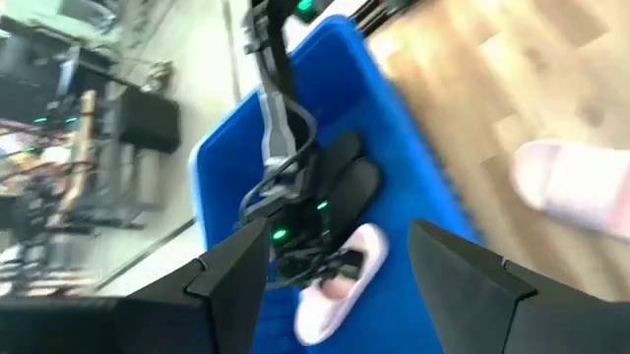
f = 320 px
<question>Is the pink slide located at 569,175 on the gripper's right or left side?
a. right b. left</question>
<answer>a</answer>
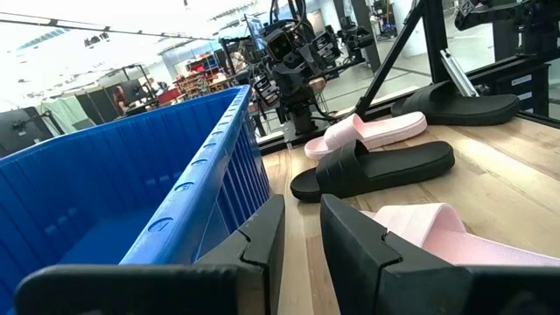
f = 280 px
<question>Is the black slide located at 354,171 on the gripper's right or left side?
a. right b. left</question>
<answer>a</answer>
